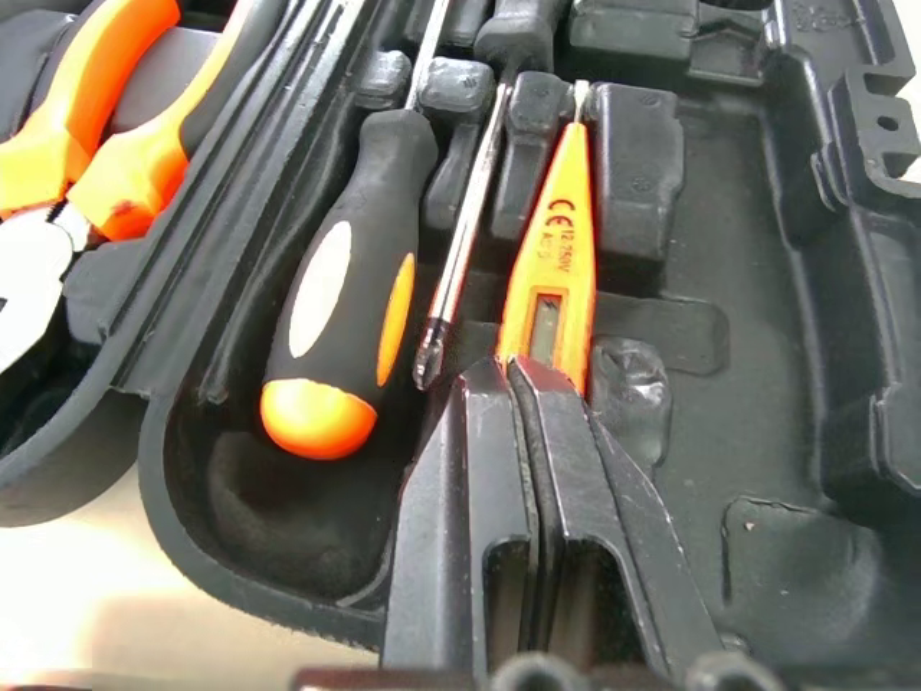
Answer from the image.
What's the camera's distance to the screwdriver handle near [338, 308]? The screwdriver handle near [338, 308] sits about 0.11m away.
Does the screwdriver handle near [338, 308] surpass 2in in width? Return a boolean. false
